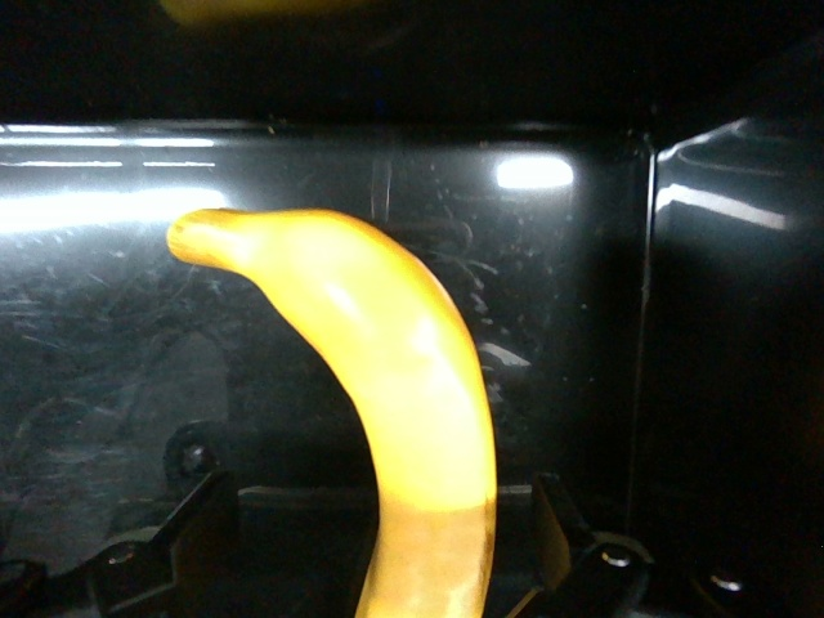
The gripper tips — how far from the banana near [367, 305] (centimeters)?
7.5 centimeters away.
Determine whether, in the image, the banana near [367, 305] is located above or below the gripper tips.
The banana near [367, 305] appears above the gripper tips in the image.
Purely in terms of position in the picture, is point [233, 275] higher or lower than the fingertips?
Point [233, 275] is higher in the picture.
